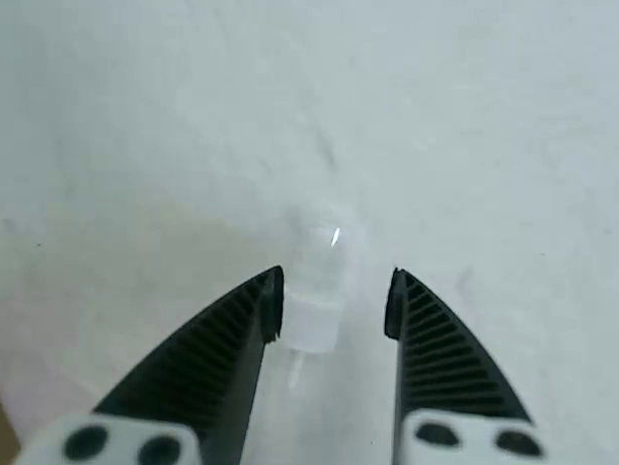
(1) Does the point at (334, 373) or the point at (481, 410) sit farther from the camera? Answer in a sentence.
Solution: I'd go with the point at (334, 373).
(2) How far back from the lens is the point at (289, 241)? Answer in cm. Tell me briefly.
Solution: 15.6 cm or so.
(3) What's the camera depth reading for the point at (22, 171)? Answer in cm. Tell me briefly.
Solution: 15.6 cm.
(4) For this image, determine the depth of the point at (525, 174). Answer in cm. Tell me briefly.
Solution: 14.8 cm.
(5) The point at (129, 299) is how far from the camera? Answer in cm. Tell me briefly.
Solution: Roughly 16.2 cm from the viewpoint.
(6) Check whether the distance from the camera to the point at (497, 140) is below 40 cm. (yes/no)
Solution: Yes
